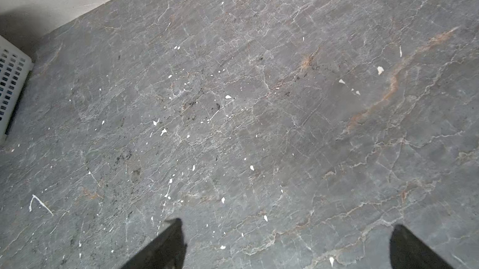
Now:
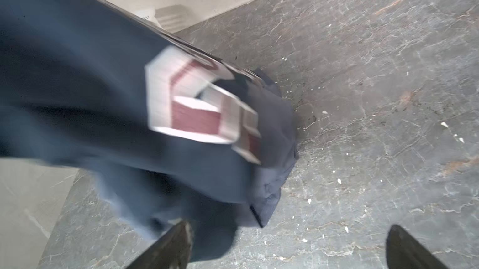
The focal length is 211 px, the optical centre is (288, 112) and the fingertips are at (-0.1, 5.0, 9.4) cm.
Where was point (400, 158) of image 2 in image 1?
[307, 125]
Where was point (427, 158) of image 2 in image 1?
[332, 118]
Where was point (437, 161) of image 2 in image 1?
[341, 118]
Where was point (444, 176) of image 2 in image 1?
[348, 132]
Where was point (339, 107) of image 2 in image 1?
[242, 88]
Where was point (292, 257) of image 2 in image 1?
out of view
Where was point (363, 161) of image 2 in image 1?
[273, 139]
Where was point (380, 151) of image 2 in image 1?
[288, 124]
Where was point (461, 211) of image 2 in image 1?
[367, 162]
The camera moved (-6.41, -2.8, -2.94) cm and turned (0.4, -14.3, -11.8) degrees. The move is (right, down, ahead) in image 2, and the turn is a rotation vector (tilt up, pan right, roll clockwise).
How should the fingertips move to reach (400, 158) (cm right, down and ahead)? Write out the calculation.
Match in image 1: (307, 125)
Lens distortion: small
Without the rotation = (307, 125) rotated by (-0.4, 14.3, 11.8) degrees = (359, 137)
Parallax in x = 359 − 400 = -41 px
Pixels from centre = 359 − 288 = 71 px
Depth = (focal length × move right − pixels from centre × move ahead) ÷ parallax = (211 × (-6.41) − 71 × (-2.94)) ÷ (-41) = (-1352.51 − (-208.74)) ÷ (-41) = -1143.77 ÷ (-41) = 27.9 cm
Right of the camera ≈ 14.9 cm
Down from the camera ≈ 5.6 cm
From the fingertips = (right, down, depth) − fingertips = (14.9, 5.6, 27.9) − (-0.1, 5.0, 9.4) = (15.0, 0.6, 18.5) cm
If I closed now, would that point be between the fingertips? no
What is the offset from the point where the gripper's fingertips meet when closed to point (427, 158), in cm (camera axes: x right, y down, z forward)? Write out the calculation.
Match in image 1: (332, 118)
Lens distortion: small
Without the rotation = (332, 118) rotated by (-0.4, 14.3, 11.8) degrees = (388, 135)
Parallax in x = 388 − 427 = -39 px
Pixels from centre = 388 − 288 = 100 px
Depth = (focal length × move right − pixels from centre × move ahead) ÷ parallax = (211 × (-6.41) − 100 × (-2.94)) ÷ (-39) = (-1352.51 − (-294)) ÷ (-39) = -1058.51 ÷ (-39) = 27.1 cm
Right of the camera ≈ 17.9 cm
Down from the camera ≈ 5.5 cm
From the fingertips = (right, down, depth) − fingertips = (17.9, 5.5, 27.1) − (-0.1, 5.0, 9.4) = (18.0, 0.5, 17.7) cm
If I closed now, would that point be between the fingertips? no
